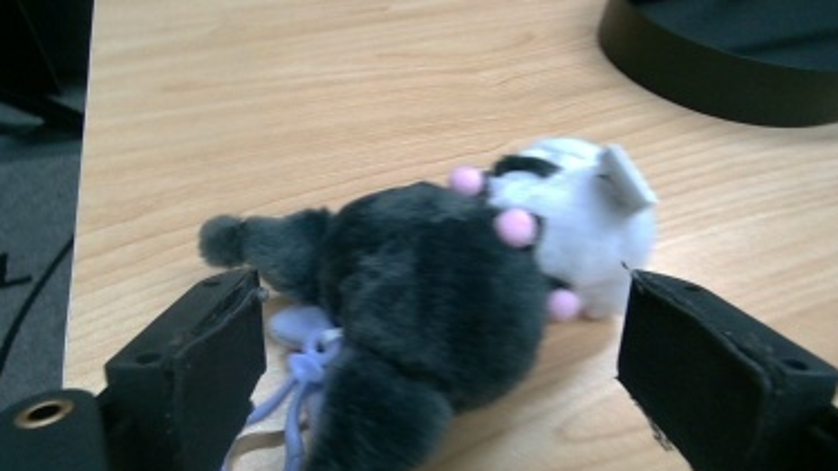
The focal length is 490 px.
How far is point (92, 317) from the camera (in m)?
0.16
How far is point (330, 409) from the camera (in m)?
0.11
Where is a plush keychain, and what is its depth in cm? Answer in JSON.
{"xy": [431, 294], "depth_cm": 12.0}
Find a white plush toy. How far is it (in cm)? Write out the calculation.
Pixel: (572, 194)
Edge pixels: (534, 244), (636, 166)
Size in the image = √((636 - 534)² + (244 - 166)²) = 128 px
Real size ≈ 3.1 cm
Distance = focal length × real size / size in the image = 490 × 3.1 / 128 = 11.9 cm
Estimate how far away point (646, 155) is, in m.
0.23
